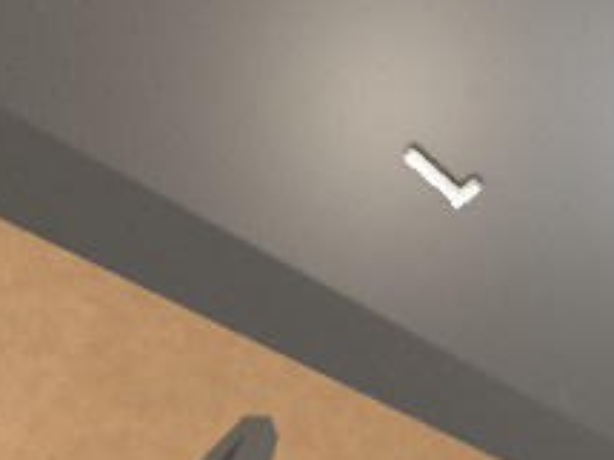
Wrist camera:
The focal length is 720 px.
[request] How far from the camera would you say the hex key at (444, 181) is?
[reply] Around 352 mm
[request] How much further from the camera does the surface at (72, 232) appear to be than the surface at (606, 247)?
[reply] Around 86 mm
[request] How far is the surface at (227, 4) from me, looking through this camera?
[reply] Around 335 mm
[request] need distance the hex key at (444, 181) to the surface at (72, 232)
[reply] Around 205 mm
[request] 700 mm: is the surface at (569, 175) farther than that from the camera? Write 1 for yes and 0 for no.
[reply] 0
[request] How far is the surface at (432, 281) located from the surface at (606, 247)?
[reply] Around 99 mm
[request] How far into the scene is the surface at (575, 347), counting from the camera?
[reply] Around 404 mm
